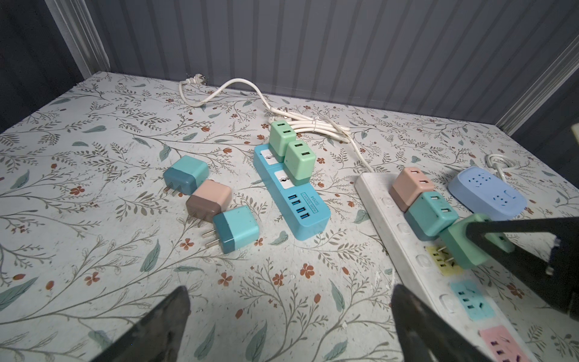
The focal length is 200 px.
Tell me the sideways distance I'd have to cover to line up with the blue square socket box at 489,198. Use cm.
right: 33.8 centimeters
Could you estimate how far the teal plug at 236,225 is from the fingertips of the gripper? Use cm.
15.5 centimeters
Would you need to slide right to line up with the mint-green cube-shaped charger plug at 431,215? Answer yes or no.
yes
how much further forward from fingertips to the blue square socket box at 489,198
Use cm.
22.6 centimeters
The mint-green cube-shaped charger plug at 431,215: still ahead of the fingertips after they advance 20 centimeters in the direction they face? Answer yes or no.
no
